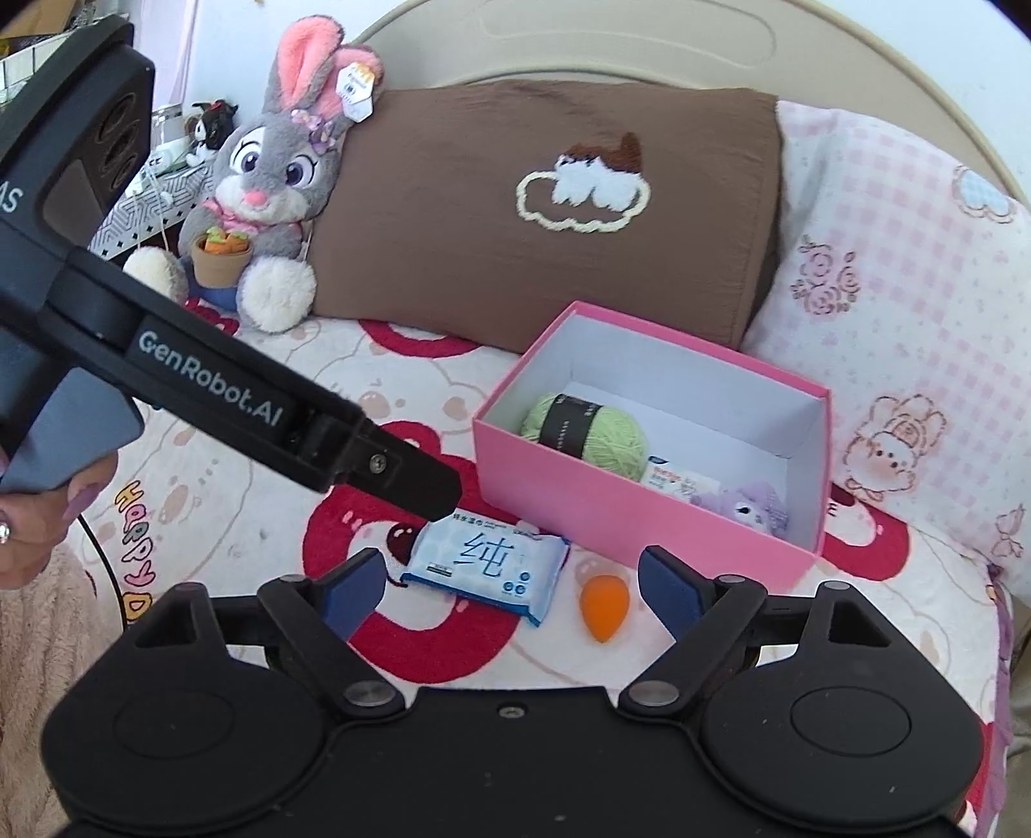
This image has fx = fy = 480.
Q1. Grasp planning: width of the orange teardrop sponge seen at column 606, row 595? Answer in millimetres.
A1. roughly 38 mm

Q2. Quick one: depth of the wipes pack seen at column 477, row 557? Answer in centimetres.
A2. I'd estimate 39.2 cm.

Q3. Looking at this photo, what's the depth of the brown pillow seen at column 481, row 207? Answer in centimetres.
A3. The brown pillow seen at column 481, row 207 sits about 51.4 cm away.

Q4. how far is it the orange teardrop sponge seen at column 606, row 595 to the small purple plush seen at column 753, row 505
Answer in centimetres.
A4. About 16.2 cm apart.

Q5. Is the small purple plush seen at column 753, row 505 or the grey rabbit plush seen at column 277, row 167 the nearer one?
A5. The small purple plush is closer to the camera.

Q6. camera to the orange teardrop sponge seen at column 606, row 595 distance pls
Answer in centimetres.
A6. It's 35.7 cm away.

